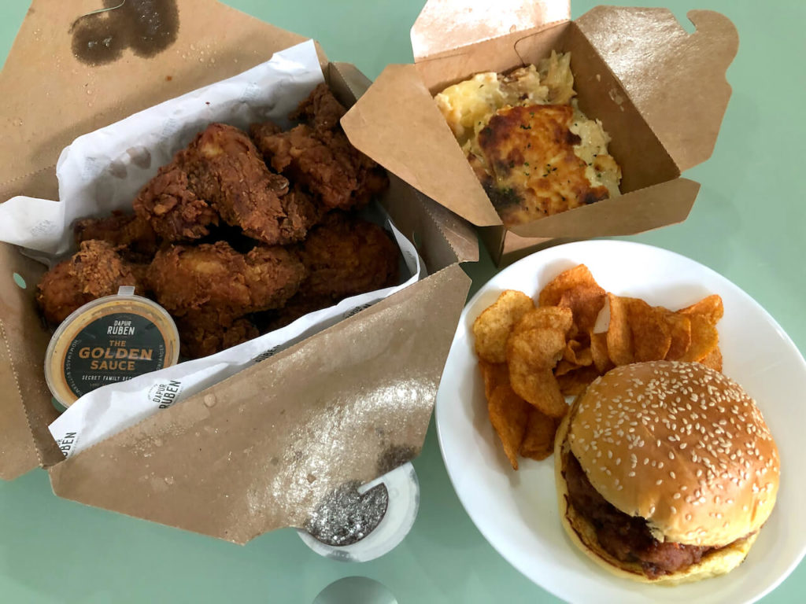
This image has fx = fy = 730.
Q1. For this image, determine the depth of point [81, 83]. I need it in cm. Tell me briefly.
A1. Point [81, 83] lies at roughly 39.0 cm from the camera.

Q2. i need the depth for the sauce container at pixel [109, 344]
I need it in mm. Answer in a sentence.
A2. The estimated depth of the sauce container at pixel [109, 344] from the camera is 375 mm.

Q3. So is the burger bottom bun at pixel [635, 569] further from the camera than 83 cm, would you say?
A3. no

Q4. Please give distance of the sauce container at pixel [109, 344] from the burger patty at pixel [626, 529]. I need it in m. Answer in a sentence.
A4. In the real scene, the sauce container at pixel [109, 344] and the burger patty at pixel [626, 529] are separated by 0.274 m, point to point.

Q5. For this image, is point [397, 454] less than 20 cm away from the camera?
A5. no

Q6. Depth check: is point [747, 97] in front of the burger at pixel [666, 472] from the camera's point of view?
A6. no

